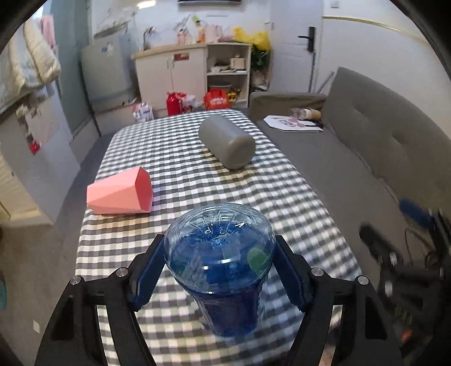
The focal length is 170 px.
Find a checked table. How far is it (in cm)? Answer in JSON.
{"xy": [197, 174], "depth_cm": 30.2}
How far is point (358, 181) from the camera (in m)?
0.589
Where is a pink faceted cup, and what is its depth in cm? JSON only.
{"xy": [120, 193], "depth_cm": 20.4}
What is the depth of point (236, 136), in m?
0.271
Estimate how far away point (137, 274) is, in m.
0.073
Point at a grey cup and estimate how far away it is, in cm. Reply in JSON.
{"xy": [227, 142], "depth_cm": 27.1}
